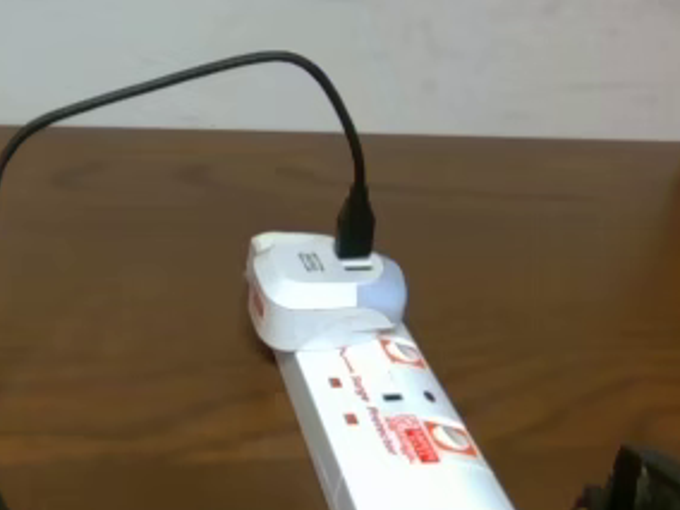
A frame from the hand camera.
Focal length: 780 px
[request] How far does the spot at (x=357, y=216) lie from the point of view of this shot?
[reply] around 368mm
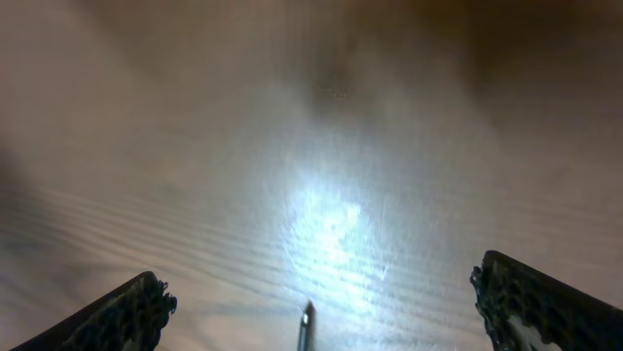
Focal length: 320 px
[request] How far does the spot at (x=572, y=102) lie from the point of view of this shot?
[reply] around 139mm
